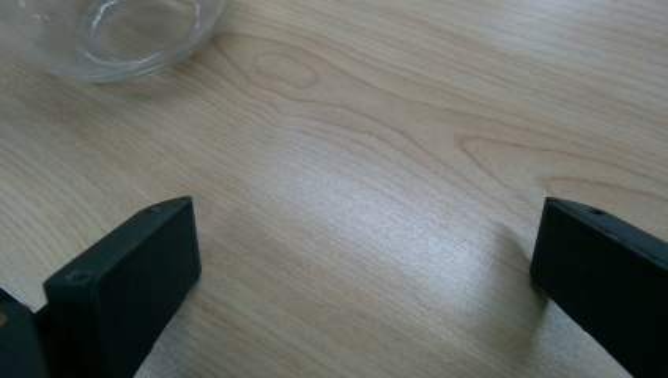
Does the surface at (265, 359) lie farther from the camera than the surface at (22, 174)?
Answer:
Nope
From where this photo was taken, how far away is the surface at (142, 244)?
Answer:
About 2.5 inches
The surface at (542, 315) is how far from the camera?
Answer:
About 3.6 inches
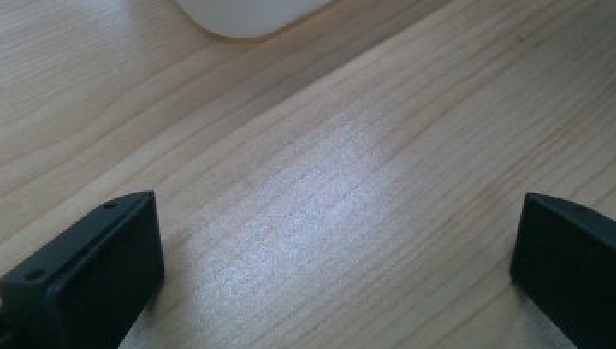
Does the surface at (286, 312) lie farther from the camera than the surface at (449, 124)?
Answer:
Nope
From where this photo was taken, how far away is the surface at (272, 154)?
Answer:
About 4.5 inches
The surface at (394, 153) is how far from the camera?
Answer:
About 4.5 inches
